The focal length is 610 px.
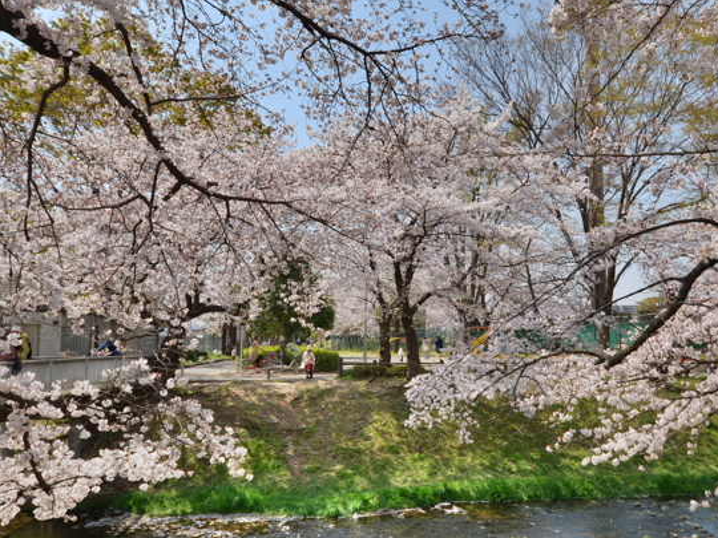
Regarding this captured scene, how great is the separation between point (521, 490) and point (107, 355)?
10562 mm

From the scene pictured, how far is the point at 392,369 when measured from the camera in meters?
21.9

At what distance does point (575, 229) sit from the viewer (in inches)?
689

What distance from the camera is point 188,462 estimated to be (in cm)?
1537

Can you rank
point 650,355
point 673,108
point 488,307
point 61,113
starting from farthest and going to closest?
point 488,307 > point 673,108 > point 61,113 > point 650,355

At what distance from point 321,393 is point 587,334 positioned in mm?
9029

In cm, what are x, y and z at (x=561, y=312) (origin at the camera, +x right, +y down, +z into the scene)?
(561, 122, 1645)

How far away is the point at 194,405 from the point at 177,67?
12.9 ft

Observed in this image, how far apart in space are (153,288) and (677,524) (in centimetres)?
1290

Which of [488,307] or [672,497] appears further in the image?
[488,307]

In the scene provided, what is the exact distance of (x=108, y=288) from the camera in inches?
417

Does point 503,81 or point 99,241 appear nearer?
point 99,241

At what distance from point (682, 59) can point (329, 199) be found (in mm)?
8605

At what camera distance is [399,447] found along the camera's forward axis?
16274 millimetres

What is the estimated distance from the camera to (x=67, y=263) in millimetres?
9929

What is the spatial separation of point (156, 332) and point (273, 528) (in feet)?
20.7

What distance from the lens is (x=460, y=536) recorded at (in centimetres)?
1152

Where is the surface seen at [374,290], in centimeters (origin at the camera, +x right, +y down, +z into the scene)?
(54, 69, 1957)

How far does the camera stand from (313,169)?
719 inches

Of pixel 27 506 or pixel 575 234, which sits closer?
pixel 27 506

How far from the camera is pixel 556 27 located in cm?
429

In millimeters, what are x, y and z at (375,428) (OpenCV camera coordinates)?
(512, 4496, 17125)

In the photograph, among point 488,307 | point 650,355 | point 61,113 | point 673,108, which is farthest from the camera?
point 488,307
